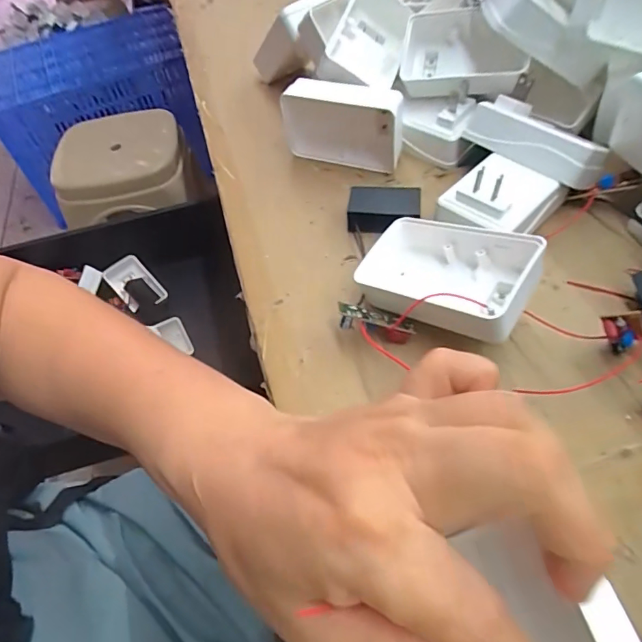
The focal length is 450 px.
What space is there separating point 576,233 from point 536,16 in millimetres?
140

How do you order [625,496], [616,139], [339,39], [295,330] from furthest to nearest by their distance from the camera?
[339,39]
[616,139]
[295,330]
[625,496]

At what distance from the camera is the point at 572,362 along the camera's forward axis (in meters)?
0.246

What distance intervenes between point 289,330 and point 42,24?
7.808 ft

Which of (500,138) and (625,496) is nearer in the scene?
(625,496)

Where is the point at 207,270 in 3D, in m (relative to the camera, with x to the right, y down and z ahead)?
(-0.188, -0.083, 0.745)

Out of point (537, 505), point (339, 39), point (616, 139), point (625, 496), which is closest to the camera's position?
point (537, 505)

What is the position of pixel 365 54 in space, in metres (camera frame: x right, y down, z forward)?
(0.037, -0.220, 0.374)

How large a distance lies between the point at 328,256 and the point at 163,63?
156.9 centimetres

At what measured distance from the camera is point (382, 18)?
1.221ft

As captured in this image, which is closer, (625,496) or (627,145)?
(625,496)

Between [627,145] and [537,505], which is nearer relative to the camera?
[537,505]

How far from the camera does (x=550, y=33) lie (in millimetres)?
290

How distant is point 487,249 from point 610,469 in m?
0.121

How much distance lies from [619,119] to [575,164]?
0.051 m

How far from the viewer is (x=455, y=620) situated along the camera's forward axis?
10.9 cm

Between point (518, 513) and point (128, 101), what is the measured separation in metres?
1.585

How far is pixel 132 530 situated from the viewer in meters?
0.358

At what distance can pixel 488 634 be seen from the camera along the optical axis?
11.1 centimetres

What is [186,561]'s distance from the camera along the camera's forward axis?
1.145 feet

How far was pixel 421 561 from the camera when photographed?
0.113 metres

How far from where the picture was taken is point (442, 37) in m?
0.348

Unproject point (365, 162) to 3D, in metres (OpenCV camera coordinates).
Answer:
(0.035, -0.124, 0.352)
